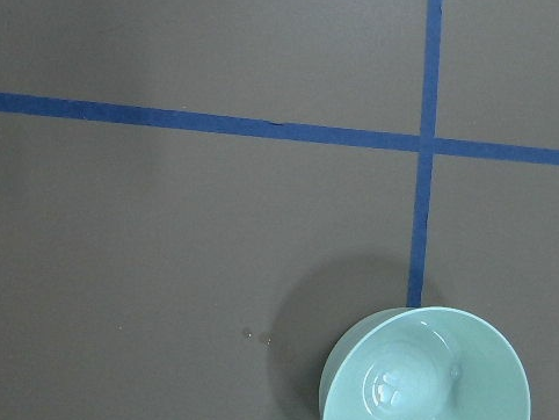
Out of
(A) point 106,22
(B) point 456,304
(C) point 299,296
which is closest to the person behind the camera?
(A) point 106,22

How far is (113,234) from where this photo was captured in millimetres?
298

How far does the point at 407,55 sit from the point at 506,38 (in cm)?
6.8

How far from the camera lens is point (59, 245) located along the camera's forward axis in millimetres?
293

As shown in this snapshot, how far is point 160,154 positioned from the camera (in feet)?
0.982

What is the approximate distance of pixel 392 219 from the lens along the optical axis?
1.082 feet

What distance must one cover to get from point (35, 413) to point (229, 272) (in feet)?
0.424

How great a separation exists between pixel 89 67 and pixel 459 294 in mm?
258

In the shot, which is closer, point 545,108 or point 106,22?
point 106,22

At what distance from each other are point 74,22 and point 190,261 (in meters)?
0.145

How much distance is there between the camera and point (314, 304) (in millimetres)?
324

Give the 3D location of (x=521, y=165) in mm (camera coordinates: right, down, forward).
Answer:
(155, -29, 345)

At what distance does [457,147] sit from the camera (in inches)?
13.20

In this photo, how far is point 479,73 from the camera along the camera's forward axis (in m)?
0.335

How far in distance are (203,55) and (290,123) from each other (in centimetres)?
6.3

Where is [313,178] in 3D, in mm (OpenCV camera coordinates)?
(20, -19, 318)

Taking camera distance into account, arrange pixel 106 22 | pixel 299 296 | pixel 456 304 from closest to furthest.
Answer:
pixel 106 22
pixel 299 296
pixel 456 304

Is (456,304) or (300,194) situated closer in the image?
(300,194)

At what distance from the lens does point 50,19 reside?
28.3 centimetres

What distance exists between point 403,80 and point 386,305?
0.451 feet

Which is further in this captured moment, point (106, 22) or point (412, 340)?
point (412, 340)

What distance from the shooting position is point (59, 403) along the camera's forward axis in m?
0.298

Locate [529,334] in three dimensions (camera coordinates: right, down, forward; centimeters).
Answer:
(16.2, 8.1, 35.5)
